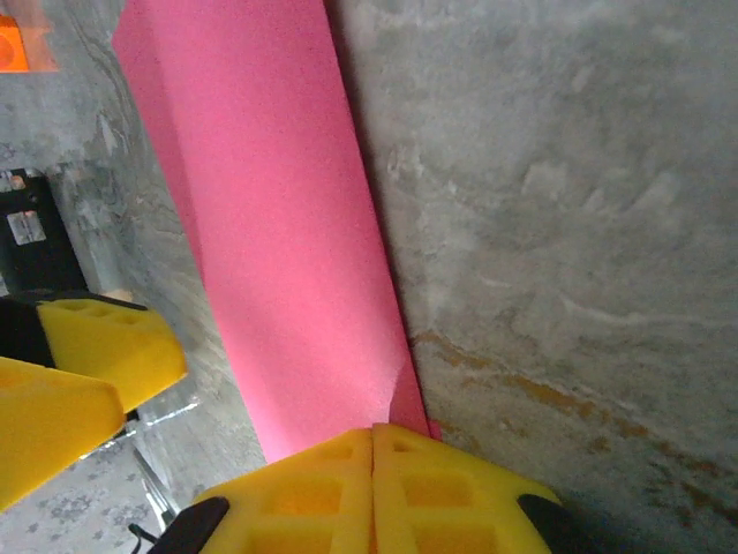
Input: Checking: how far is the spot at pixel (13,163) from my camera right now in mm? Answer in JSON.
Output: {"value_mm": 637}
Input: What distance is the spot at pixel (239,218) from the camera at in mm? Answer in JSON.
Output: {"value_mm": 116}
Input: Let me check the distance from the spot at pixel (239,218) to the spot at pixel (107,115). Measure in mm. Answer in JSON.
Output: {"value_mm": 124}
